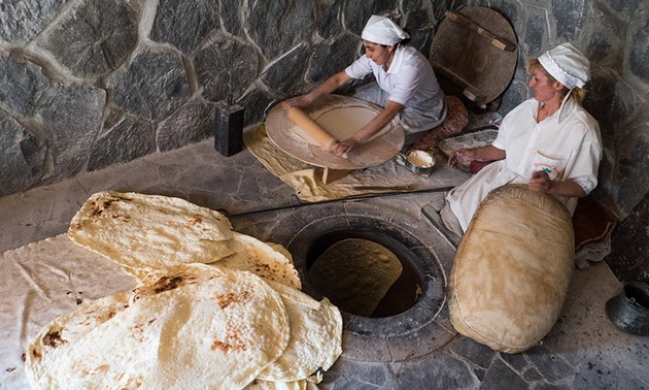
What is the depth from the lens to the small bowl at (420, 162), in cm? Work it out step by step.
Opposite edges: (405, 162), (435, 162)
Real size across the view ~ 25.5 cm
Size in pixels = 435 - 405 = 30 px
Focal length ~ 530 px
Distance from the camera = focal length * real size / size in pixels = 530 * 25.5 / 30 = 450.5 cm
